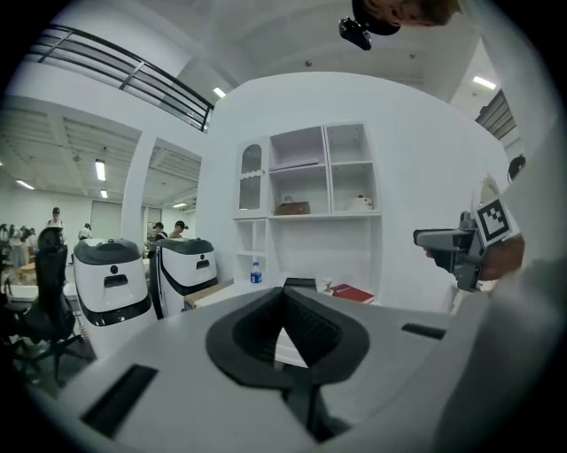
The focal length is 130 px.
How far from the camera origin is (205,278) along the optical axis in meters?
1.138

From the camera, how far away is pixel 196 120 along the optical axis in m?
1.842

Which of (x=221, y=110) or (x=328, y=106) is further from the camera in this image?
(x=221, y=110)

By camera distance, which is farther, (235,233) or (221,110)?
(221,110)

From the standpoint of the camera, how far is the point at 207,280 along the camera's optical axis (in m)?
1.164

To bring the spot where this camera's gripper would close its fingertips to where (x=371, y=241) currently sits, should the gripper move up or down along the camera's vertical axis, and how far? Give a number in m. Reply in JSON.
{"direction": "down", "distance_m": 0.074}

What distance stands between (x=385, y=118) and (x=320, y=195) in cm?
96.5

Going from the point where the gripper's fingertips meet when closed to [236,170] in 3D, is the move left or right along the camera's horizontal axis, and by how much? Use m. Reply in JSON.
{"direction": "left", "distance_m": 0.381}

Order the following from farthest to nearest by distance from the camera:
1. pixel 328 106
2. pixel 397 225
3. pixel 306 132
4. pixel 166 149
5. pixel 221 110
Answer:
1. pixel 221 110
2. pixel 166 149
3. pixel 328 106
4. pixel 306 132
5. pixel 397 225

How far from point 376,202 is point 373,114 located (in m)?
0.921

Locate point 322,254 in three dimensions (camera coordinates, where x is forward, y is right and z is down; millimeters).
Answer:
(995, 308, 244)

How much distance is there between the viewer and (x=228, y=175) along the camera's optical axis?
4.876ft

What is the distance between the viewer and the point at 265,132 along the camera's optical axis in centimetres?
132.2

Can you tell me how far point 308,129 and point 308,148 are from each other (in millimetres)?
200

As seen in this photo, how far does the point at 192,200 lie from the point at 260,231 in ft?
14.814

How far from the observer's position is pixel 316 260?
1.008m

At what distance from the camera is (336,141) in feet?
3.022

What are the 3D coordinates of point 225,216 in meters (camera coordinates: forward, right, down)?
(1.431, -0.642, -0.077)

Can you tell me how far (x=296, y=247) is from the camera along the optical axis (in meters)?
1.083

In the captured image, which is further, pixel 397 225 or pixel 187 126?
pixel 187 126

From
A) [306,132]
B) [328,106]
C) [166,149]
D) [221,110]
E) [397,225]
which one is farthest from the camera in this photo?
[221,110]

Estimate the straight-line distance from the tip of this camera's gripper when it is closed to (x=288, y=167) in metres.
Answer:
0.861

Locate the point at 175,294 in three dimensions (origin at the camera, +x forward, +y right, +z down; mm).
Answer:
(887, -921, 617)

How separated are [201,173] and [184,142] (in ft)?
1.853

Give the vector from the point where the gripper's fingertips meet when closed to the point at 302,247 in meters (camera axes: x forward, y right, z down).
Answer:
(0.951, 0.155, 0.143)

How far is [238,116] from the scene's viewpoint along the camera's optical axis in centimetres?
158.2

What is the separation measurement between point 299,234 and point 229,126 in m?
1.842
